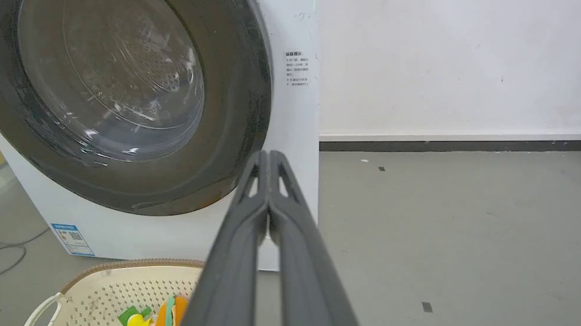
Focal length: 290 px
closer to viewer point 132,254 vs point 549,67: Point 132,254
greater camera distance (the door at 234,129, point 452,110): Point 452,110
closer to camera (point 499,137 vs point 393,270): Point 393,270
